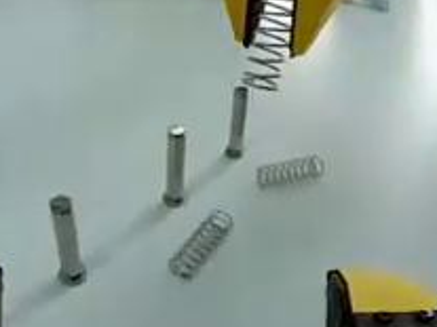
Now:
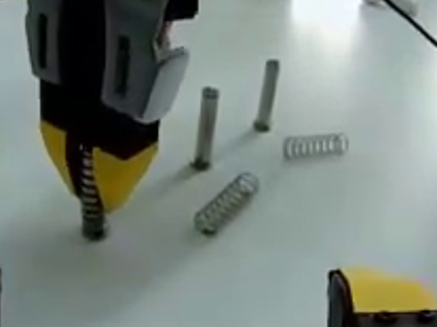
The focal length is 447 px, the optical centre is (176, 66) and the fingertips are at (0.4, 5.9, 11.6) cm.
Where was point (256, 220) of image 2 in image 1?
[233, 251]
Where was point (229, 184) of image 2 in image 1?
[202, 224]
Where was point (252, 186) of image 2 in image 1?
[225, 223]
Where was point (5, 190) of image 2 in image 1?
out of view
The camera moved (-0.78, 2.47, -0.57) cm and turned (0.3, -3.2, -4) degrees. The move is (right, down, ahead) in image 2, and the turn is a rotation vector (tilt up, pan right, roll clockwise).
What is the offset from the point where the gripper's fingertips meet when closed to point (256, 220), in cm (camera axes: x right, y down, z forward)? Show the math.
Match in image 1: (233, 251)
Lens distortion: too large to triangulate
Estimated depth ≈ 25.9 cm
Right of the camera ≈ 4.9 cm
Down from the camera ≈ 9.4 cm
From the fingertips = (right, down, depth) - fingertips = (4.9, 9.4, 25.9) - (0.4, 5.9, 11.6) = (4.5, 3.5, 14.3) cm
Would the fingertips close on that exact spot? no
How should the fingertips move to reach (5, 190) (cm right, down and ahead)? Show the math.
Match in image 1: out of view, so can't triangulate
Estimated depth ≈ 26.6 cm
Right of the camera ≈ -11.0 cm
Down from the camera ≈ 8.1 cm
From the fingertips = (right, down, depth) - fingertips = (-11.0, 8.1, 26.6) - (0.4, 5.9, 11.6) = (-11.4, 2.2, 15.0) cm
Would the fingertips close on that exact spot? no
